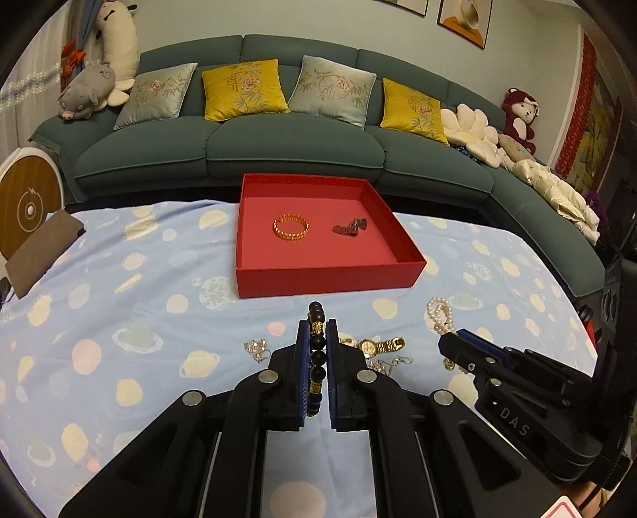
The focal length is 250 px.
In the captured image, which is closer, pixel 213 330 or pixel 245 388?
pixel 245 388

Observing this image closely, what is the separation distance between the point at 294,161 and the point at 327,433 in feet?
2.773

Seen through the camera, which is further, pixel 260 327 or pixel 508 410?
pixel 260 327

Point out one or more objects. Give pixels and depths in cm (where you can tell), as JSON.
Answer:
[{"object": "red tray", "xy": [326, 274], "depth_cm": 27.5}, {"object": "pearl bracelet", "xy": [439, 314]}, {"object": "green sofa", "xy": [294, 140], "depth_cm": 82.9}, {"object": "dark bead bracelet", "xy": [317, 359]}, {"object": "dark watch", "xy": [350, 228], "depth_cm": 39.4}, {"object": "gold watch", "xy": [378, 345], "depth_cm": 25.9}]

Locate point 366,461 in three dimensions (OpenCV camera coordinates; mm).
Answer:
(42, 173, 168)

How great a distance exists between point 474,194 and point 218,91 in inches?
53.74

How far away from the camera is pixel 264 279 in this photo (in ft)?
0.844

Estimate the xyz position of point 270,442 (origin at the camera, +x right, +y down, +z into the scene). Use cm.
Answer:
(-4.3, 15.1, 17.2)

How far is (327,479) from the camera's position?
0.153 m

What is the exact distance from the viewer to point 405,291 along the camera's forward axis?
1.073 feet

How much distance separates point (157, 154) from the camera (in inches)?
28.01

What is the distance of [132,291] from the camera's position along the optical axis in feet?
0.784

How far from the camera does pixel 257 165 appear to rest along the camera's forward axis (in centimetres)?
82.2

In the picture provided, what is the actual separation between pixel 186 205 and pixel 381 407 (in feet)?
1.409

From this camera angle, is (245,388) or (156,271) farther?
(156,271)

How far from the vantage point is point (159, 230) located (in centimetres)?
33.1

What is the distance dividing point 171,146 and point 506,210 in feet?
4.951

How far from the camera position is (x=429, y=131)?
3.644 feet
